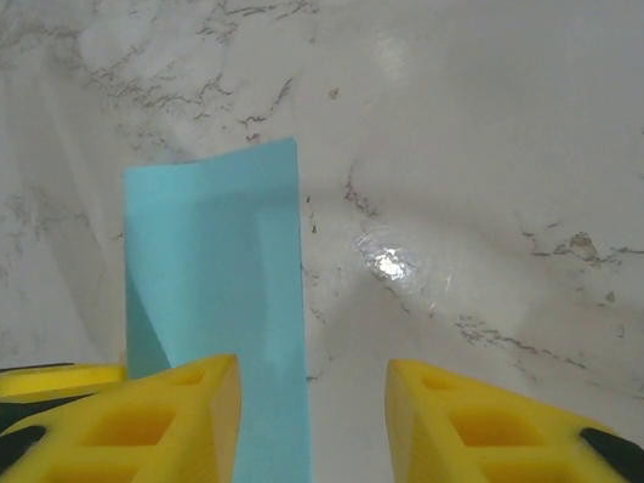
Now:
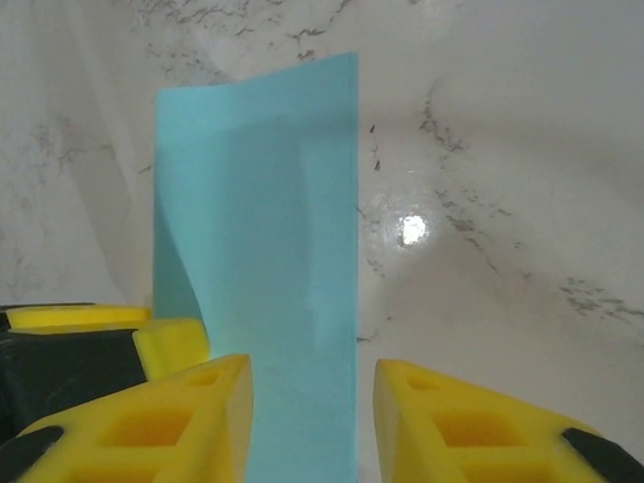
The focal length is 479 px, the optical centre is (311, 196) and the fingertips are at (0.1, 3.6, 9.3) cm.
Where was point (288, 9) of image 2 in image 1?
[236, 99]
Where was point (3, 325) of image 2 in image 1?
out of view
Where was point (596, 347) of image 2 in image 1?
[483, 369]
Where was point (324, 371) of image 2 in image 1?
[282, 410]
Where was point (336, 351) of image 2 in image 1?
[291, 391]
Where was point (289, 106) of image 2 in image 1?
[243, 181]
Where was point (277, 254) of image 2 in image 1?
[238, 308]
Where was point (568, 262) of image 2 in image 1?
[458, 303]
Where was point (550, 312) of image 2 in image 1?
[449, 343]
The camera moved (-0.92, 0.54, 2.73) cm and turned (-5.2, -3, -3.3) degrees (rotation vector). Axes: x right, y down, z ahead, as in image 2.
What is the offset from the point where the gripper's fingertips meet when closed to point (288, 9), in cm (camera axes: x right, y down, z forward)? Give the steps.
Match in image 1: (236, 99)
Lens distortion: small
Without the rotation = (236, 99) rotated by (5.2, 3, 3.3) degrees = (267, 50)
Disparity in y = 50 - 9 = 41 px
Pixels from centre = 50 - 196 = -146 px
Depth = (focal length * move down - pixels from centre * move ahead) / disparity = (479 * 0.54 - (-146) * 2.73) / 41 = (258.66 - (-398.58)) / 41 = 657.24 / 41 = 16.0 cm
Right of the camera = (x - centre x) * depth / focal length = (288 - 311) * 16.0 / 479 = -0.8 cm
Down from the camera = (y - centre y) * depth / focal length = (9 - 196) * 16.0 / 479 = -6.2 cm
Offset = (right, down, depth) - fingertips = (-0.8, -6.2, 16.0) - (0.1, 3.6, 9.3) = (-0.9, -9.8, 6.7) cm
Between the fingers? no
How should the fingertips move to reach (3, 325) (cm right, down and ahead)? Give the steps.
Match in image 1: out of view, so can't triangulate
Depth ≈ 17.3 cm
Right of the camera ≈ -11.3 cm
Down from the camera ≈ 4.7 cm
Offset = (right, down, depth) - fingertips = (-11.3, 4.7, 17.3) - (0.1, 3.6, 9.3) = (-11.4, 1.1, 8.0) cm
Between the fingers? no
